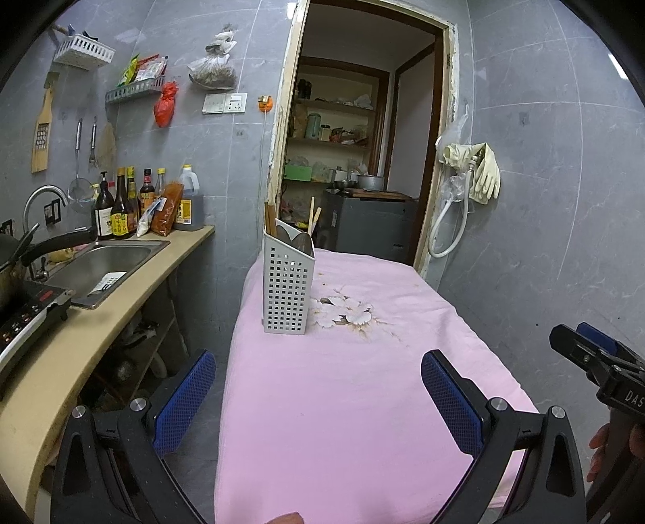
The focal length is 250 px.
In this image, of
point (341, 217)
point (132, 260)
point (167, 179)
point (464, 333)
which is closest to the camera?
point (464, 333)

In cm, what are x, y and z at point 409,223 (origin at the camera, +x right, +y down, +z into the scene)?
(55.6, -35.3, 142.8)

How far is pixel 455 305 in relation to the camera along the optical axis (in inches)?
39.77

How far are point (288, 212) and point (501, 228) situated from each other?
175.8 centimetres

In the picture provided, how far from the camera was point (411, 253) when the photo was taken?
1.191m

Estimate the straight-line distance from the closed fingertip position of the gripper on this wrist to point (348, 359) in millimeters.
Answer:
255

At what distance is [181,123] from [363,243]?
3.741 feet

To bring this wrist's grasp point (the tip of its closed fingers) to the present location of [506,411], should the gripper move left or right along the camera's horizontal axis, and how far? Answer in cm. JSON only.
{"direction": "right", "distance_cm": 6.3}

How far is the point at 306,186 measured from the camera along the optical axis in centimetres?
216.7

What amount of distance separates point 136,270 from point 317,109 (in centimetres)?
211.6

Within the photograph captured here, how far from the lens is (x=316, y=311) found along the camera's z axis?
1.575 ft

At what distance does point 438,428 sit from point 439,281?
3.356 ft

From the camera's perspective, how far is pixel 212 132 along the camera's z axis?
767mm

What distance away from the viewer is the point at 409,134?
1496mm

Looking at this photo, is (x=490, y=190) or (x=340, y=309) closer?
(x=340, y=309)

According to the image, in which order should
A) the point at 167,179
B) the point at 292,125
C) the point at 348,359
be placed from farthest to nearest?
the point at 292,125
the point at 167,179
the point at 348,359

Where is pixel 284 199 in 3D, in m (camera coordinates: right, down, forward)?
(-0.315, -0.751, 2.198)

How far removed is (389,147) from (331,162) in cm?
55.4

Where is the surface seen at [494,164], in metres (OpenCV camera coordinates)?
(0.671, -0.444, 0.692)

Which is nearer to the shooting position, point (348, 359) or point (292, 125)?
point (348, 359)

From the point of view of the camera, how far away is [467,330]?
0.462 metres

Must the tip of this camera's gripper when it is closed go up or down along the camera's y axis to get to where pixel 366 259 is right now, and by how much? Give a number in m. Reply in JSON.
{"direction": "up", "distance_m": 0.100}

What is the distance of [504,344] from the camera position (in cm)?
68.7

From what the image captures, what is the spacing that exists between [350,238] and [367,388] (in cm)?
116.0

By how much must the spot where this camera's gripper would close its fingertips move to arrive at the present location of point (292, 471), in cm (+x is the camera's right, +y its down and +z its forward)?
(-2.7, 15.7, 6.4)

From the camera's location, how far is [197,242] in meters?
0.749

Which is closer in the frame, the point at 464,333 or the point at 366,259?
the point at 464,333
